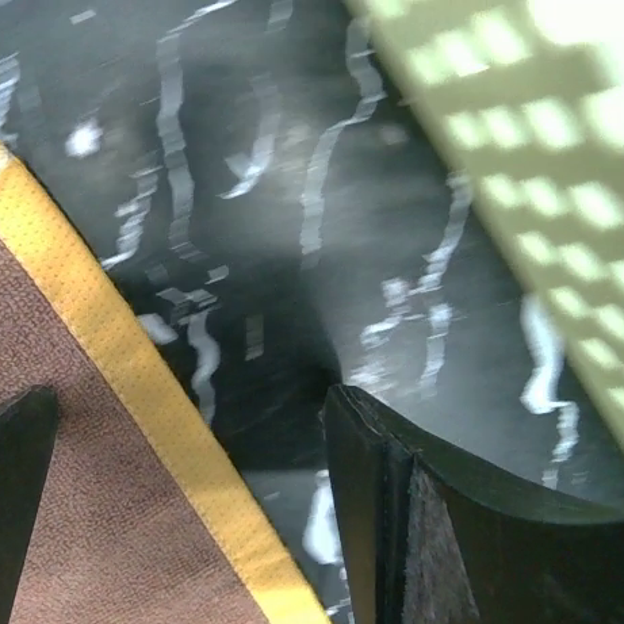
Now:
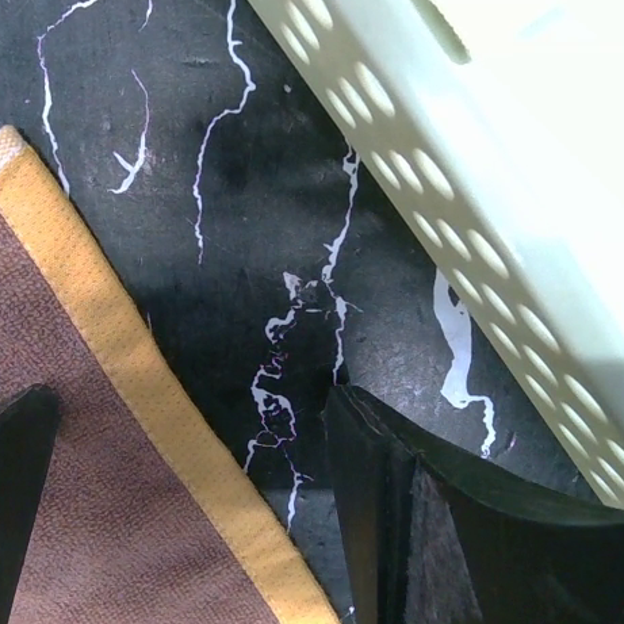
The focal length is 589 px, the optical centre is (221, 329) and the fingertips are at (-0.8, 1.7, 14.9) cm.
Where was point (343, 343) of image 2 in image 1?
[443, 348]
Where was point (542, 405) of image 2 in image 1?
[619, 413]
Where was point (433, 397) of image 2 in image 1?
[509, 403]
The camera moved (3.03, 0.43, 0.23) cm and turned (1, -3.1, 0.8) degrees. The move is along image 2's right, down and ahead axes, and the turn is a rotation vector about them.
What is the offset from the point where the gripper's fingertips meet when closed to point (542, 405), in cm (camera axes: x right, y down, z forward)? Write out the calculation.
In image 1: (619, 413)
Lens distortion: small
Without the rotation = (619, 413) rotated by (-1, 3.1, -0.8) degrees = (670, 421)
Shift in x = 670 − 542 = 128 px
Pixels from centre = 670 − 221 = 449 px
Depth = (focal length × move right − pixels from centre × move ahead) / shift = (589 × 3.03 − 449 × 0.23) / 128 = (1784.67 − 103.27) / 128 = 1681.4 / 128 = 13.1 cm
Right of the camera = (x − centre x) × depth / focal length = (542 − 221) × 13.1 / 589 = 7.1 cm
Down from the camera = (y − centre y) × depth / focal length = (405 − 329) × 13.1 / 589 = 1.7 cm
From the fingertips = (right, down, depth) − fingertips = (7.1, 1.7, 13.1) − (-0.8, 1.7, 14.9) = (7.9, 0.0, -1.8) cm
Is that point where the fingertips would close? no
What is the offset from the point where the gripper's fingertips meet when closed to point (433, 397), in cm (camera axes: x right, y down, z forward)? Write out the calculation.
In image 1: (509, 403)
Lens distortion: small
Without the rotation = (509, 403) rotated by (-1, 3.1, -0.8) degrees = (551, 411)
Shift in x = 551 − 433 = 118 px
Pixels from centre = 551 − 221 = 330 px
Depth = (focal length × move right − pixels from centre × move ahead) / shift = (589 × 3.03 − 330 × 0.23) / 118 = (1784.67 − 75.9) / 118 = 1708.77 / 118 = 14.5 cm
Right of the camera = (x − centre x) × depth / focal length = (433 − 221) × 14.5 / 589 = 5.2 cm
Down from the camera = (y − centre y) × depth / focal length = (397 − 329) × 14.5 / 589 = 1.7 cm
From the fingertips = (right, down, depth) − fingertips = (5.2, 1.7, 14.5) − (-0.8, 1.7, 14.9) = (6.0, 0.0, -0.4) cm
Is that point where the fingertips would close? no
